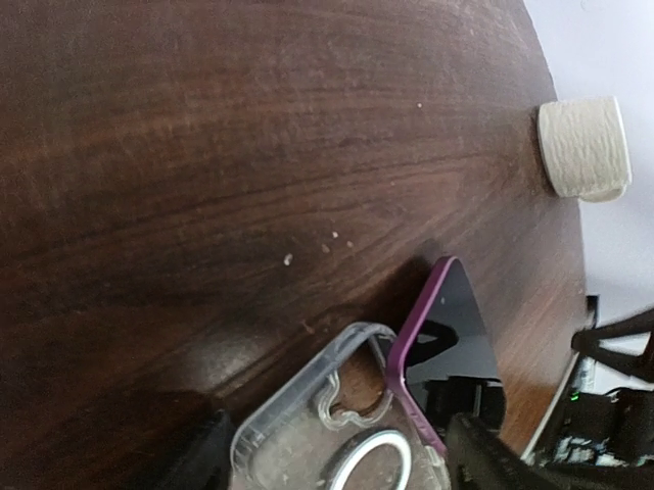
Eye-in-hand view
what depth is the surface at (317,64) at
Around 12.1 centimeters
How far off is the surface at (414,134) from whoever took this picture?
Around 15.7 centimeters
The surface at (316,142) is how far from the camera?
Around 12.0 centimeters
Of the surface at (72,80) and the surface at (229,95), is the latter farther from the camera? Write 1 for yes and 0 for no.
1
